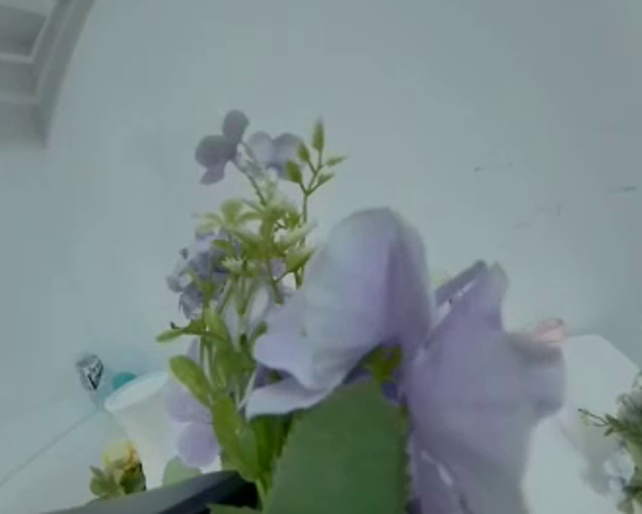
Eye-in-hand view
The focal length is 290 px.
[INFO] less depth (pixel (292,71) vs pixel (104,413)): pixel (292,71)
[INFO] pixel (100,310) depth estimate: 73.5 centimeters
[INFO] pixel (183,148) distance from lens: 58.5 centimeters
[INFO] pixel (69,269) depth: 68.6 centimeters
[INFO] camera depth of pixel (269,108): 53.1 centimeters
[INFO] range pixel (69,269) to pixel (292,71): 77.8 centimeters
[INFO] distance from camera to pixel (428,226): 49.9 centimeters
